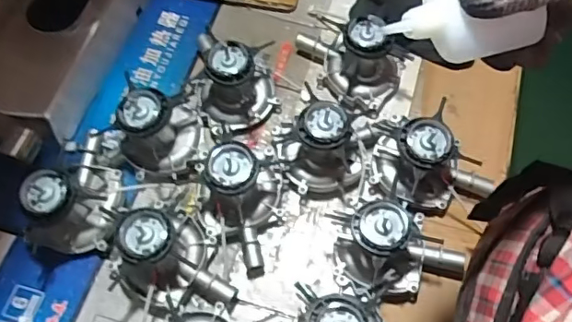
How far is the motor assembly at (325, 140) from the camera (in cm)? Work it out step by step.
Edge pixels: (311, 94), (311, 198)
Real size ≈ 13.3 cm
Size in the image = 198 − 94 = 104 px
Focal length ≈ 530 px
Distance = focal length × real size ÷ size in the image = 530 × 13.3 ÷ 104 = 67.8 cm
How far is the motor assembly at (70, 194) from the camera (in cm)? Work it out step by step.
Edge pixels: (89, 134), (88, 253)
Real size ≈ 14.4 cm
Size in the image = √((89 − 88)² + (253 − 134)²) = 119 px
Distance = focal length × real size ÷ size in the image = 530 × 14.4 ÷ 119 = 64.1 cm
